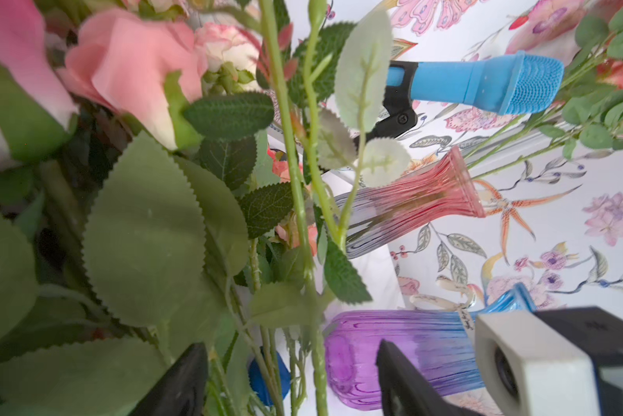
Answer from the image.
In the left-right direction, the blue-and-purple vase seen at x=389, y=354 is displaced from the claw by 3.1 centimeters to the right.
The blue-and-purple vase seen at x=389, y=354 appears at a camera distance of 8.6 centimeters.
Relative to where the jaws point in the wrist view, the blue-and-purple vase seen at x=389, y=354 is 1.0 centimeters up.
